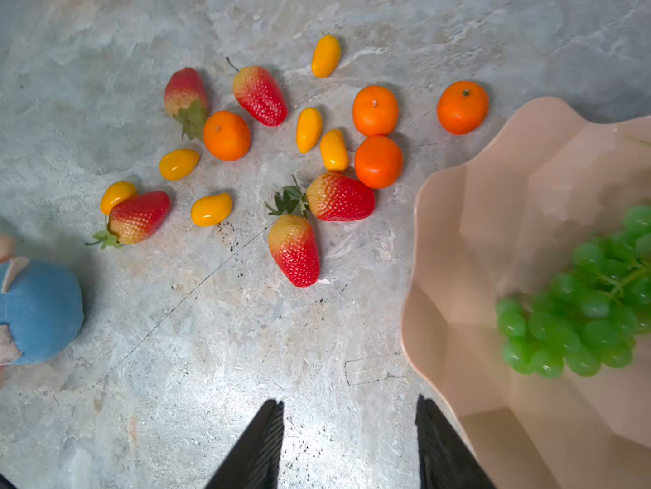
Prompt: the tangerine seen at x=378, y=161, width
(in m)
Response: It measures about 0.041 metres.

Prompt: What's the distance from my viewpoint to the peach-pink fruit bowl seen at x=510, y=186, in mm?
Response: It's roughly 244 millimetres from the lens.

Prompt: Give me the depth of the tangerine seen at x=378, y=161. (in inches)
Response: It's about 10.2 inches away.

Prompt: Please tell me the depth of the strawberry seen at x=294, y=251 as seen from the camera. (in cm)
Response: About 25.7 centimetres from the camera.

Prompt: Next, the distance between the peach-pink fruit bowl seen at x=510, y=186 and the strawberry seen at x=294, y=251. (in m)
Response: That's roughly 0.182 metres.

